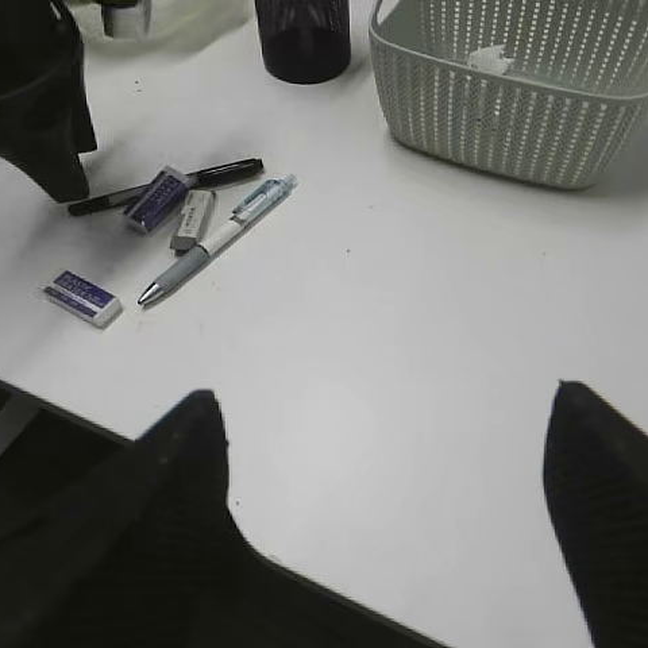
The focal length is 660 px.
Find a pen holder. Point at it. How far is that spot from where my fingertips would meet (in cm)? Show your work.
Where the fingertips would meet: pixel (390, 437), depth ≈ 12.1 cm
Pen holder: pixel (303, 33), depth ≈ 53.5 cm
Ahead = object depth − fingertip depth = 53.5 − 12.1 = 41.4 cm
Right of the fingertips ≈ -7.4 cm
Down from the fingertips ≈ -23.9 cm
Distance = √(ahead² + right² + down²) = √(41.4² + (-7.4)² + (-23.9)²) = 48.4 cm
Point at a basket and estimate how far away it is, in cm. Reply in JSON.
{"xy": [548, 122], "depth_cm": 43.2}
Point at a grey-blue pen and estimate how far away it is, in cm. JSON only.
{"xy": [273, 192], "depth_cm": 47.2}
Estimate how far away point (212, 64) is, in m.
0.58
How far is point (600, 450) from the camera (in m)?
0.10
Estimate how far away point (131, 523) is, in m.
0.08
